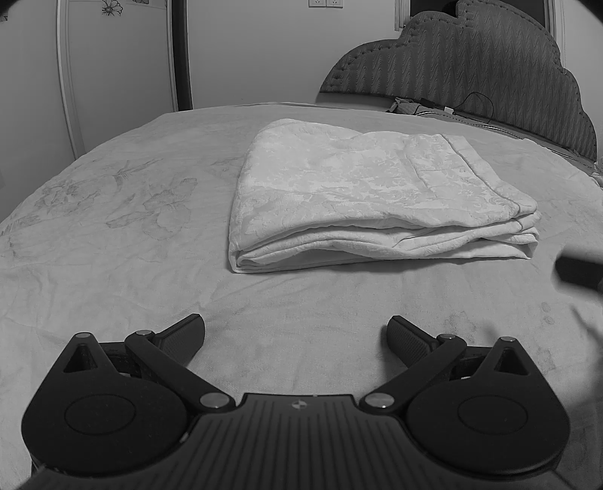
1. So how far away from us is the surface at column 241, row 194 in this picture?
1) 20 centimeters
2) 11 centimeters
1)
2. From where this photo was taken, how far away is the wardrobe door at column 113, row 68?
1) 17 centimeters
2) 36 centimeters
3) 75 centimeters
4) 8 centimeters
3)
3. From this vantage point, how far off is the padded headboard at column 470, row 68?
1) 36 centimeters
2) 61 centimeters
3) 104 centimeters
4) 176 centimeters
3)
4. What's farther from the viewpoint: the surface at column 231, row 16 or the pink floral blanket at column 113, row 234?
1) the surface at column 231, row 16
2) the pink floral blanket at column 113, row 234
1)
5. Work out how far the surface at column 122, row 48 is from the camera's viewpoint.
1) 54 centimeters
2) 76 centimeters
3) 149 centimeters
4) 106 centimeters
2)
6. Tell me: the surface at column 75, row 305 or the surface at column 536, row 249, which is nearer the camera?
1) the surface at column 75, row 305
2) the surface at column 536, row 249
1)
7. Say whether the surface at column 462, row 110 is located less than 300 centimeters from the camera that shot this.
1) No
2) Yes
2)
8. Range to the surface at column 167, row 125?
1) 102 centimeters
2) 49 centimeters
2)
